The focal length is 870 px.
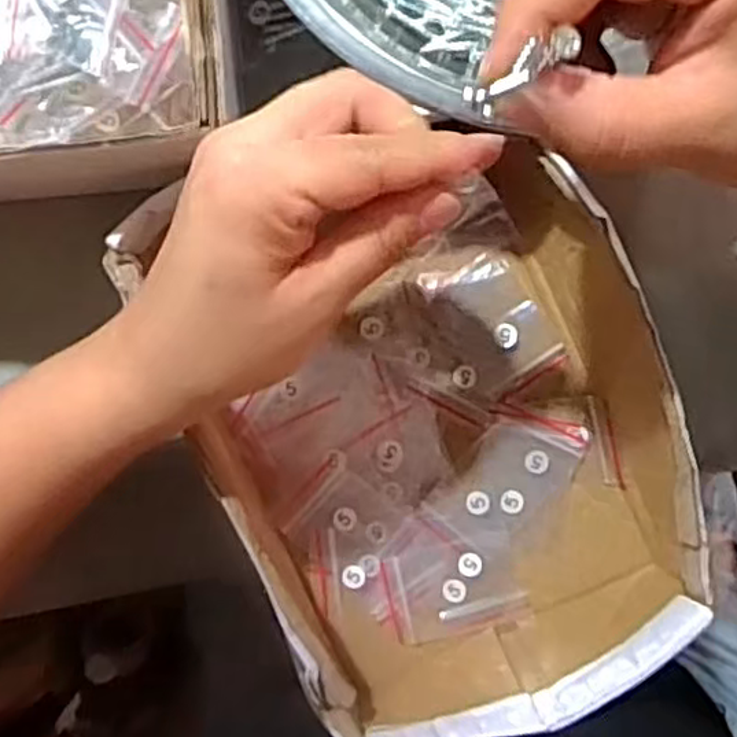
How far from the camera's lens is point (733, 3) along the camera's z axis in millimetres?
212

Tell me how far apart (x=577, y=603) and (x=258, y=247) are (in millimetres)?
231

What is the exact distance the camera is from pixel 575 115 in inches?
8.72

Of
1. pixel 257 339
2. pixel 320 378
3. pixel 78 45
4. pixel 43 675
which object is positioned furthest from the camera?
pixel 43 675

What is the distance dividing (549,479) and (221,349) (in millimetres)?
185

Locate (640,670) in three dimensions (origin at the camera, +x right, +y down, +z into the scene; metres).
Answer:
(0.100, 0.111, 0.332)

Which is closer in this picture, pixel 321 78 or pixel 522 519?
pixel 321 78

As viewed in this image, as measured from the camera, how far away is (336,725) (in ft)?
1.095

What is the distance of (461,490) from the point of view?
1.270 feet

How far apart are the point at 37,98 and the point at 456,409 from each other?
213mm

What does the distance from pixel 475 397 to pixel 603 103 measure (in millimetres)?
185

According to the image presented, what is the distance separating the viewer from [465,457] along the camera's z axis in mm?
387

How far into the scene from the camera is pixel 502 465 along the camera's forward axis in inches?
15.30

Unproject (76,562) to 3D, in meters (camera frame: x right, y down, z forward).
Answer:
(-0.134, 0.089, 0.399)

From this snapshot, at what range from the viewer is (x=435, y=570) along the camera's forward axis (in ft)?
1.273

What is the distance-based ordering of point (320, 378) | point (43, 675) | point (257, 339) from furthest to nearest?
point (43, 675) → point (320, 378) → point (257, 339)

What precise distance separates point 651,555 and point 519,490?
0.063 meters

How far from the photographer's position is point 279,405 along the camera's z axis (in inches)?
14.95

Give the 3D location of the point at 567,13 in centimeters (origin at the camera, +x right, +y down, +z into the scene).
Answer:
(4.8, -8.7, 21.3)

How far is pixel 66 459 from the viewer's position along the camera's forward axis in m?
0.281

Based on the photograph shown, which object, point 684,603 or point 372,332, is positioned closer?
point 684,603

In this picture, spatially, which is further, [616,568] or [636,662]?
[616,568]

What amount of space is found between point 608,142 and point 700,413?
218 mm
